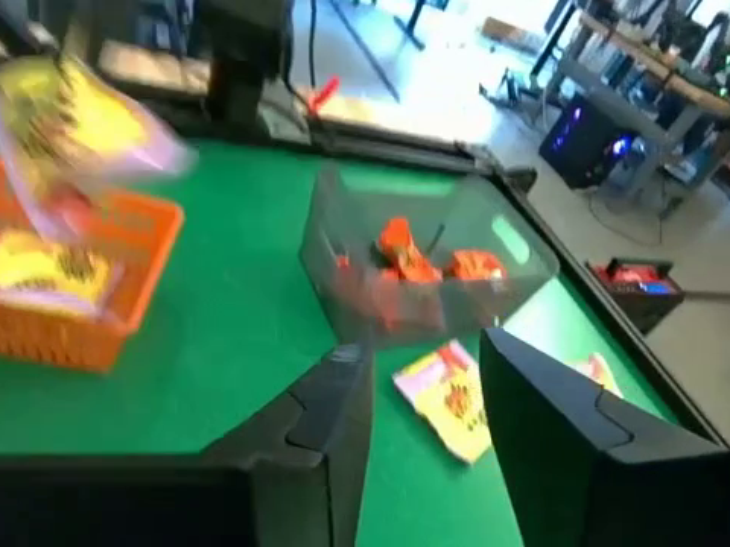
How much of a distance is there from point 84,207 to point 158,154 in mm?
37

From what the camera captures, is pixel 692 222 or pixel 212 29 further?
pixel 692 222

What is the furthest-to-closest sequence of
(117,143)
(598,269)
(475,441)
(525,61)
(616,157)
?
(525,61)
(616,157)
(598,269)
(475,441)
(117,143)

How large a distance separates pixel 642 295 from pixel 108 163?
1773 mm

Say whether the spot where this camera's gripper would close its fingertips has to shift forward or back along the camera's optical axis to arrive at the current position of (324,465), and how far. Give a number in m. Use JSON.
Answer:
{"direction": "back", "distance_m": 0.053}

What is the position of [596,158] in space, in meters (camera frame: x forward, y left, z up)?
(3.252, -1.573, 0.778)

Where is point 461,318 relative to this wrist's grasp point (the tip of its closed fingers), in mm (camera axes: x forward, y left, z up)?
(292, -63, -18)

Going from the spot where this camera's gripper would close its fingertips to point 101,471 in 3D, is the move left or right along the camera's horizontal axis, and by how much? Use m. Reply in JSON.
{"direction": "left", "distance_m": 0.035}

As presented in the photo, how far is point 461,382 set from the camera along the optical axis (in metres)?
0.38

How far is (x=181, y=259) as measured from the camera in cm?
38.5

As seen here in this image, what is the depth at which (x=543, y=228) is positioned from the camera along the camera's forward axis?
61.8cm

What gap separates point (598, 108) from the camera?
10.522 feet

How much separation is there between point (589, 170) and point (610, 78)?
72.7 cm

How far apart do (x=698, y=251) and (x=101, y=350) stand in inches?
150.32

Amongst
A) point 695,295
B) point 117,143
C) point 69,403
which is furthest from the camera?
point 695,295

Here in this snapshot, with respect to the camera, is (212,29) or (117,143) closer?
(117,143)

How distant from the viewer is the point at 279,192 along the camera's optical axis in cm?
49.6

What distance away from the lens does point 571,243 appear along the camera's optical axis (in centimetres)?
259.6

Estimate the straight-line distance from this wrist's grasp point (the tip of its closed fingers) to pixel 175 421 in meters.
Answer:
0.23

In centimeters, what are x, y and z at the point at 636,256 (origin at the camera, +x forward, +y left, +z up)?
(277.9, -158.1, 10.2)

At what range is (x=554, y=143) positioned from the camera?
135.58 inches

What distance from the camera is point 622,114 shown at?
324.5 cm

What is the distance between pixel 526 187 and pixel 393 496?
0.53 metres

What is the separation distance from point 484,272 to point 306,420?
415 mm

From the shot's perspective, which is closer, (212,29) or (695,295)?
(212,29)

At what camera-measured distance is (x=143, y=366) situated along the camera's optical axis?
1.010 feet

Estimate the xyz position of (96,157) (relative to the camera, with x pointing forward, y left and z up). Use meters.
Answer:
(0.181, 0.096, 0.042)
